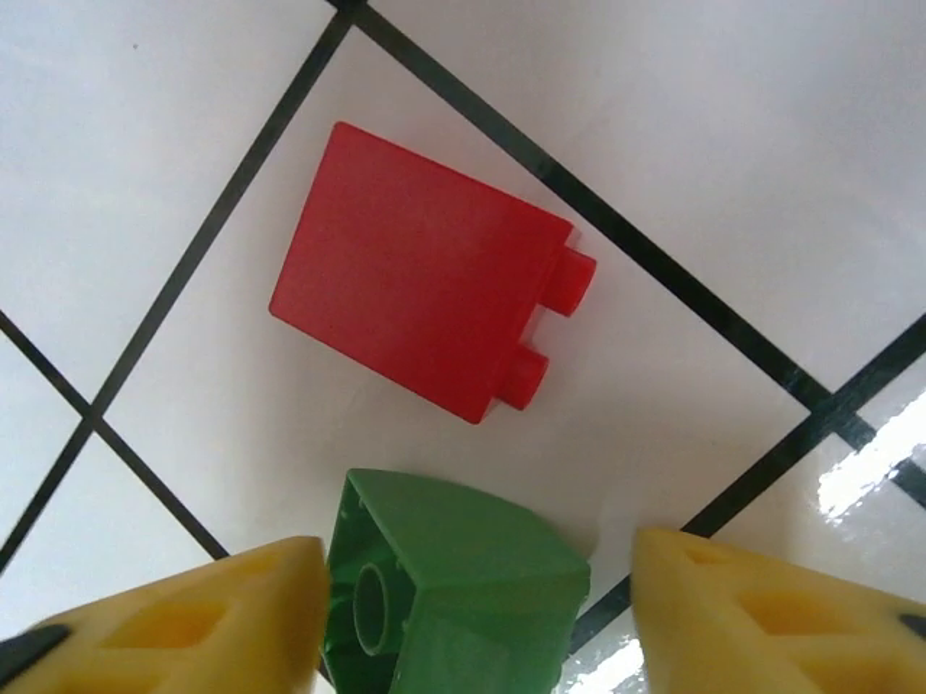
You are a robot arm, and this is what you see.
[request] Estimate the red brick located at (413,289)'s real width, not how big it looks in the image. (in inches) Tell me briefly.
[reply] About 1.5 in across.
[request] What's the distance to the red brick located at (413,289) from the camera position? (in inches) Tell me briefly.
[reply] It's 3.3 in away.
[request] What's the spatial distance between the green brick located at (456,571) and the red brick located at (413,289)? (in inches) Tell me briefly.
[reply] 1.6 in
